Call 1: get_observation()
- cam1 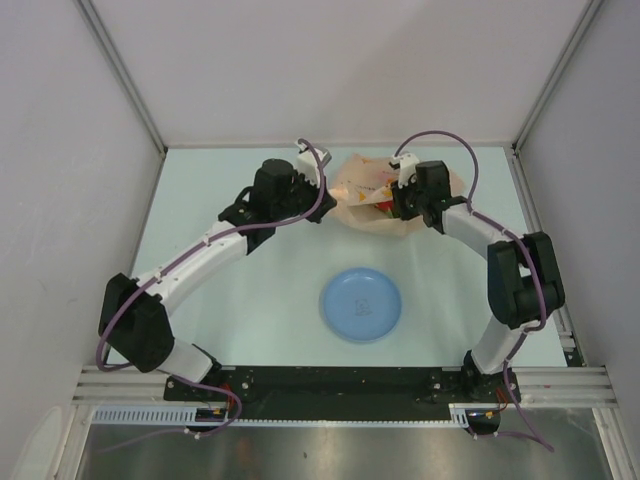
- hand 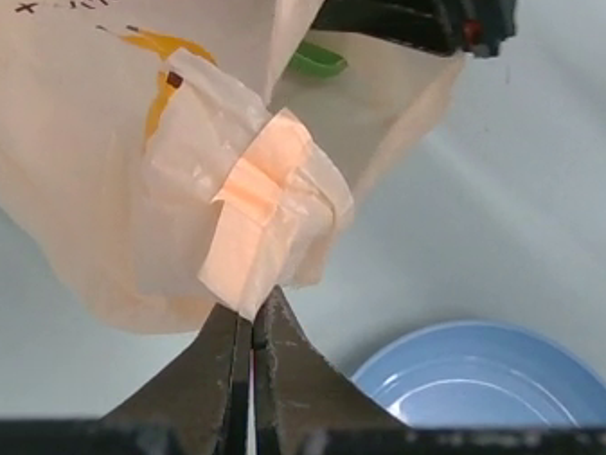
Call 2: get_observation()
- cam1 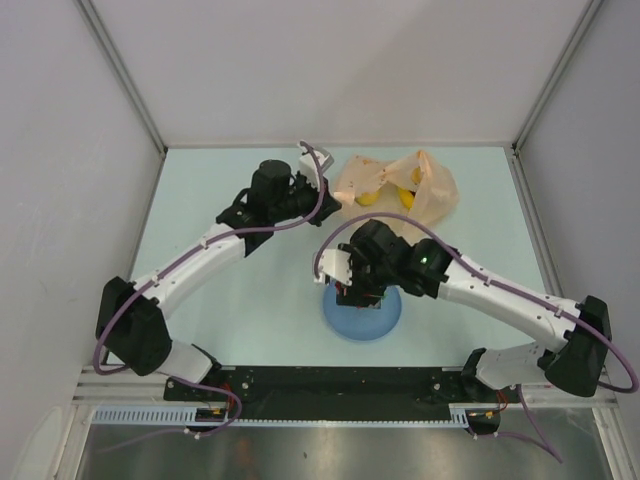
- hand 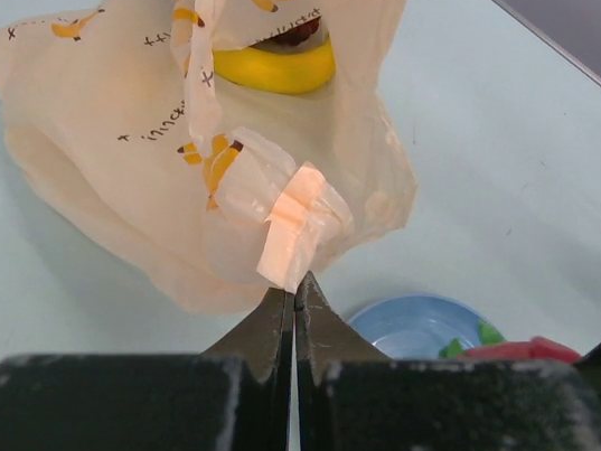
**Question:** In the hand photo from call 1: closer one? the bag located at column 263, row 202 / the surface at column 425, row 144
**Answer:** The bag located at column 263, row 202

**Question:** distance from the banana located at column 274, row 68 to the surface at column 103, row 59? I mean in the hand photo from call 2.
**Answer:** 0.153 m

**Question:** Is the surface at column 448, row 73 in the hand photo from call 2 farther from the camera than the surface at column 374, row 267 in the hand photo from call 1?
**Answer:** Yes

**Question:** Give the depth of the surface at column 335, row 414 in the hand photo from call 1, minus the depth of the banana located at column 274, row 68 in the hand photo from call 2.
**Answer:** -0.339 m

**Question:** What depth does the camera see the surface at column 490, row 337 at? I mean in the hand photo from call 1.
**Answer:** 0.395 m

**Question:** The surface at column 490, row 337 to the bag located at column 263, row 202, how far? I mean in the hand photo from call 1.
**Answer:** 0.292 m

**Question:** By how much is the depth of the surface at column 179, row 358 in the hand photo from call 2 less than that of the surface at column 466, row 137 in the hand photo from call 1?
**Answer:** 0.410 m

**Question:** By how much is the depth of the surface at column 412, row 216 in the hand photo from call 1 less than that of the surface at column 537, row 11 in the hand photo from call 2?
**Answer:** 0.195 m

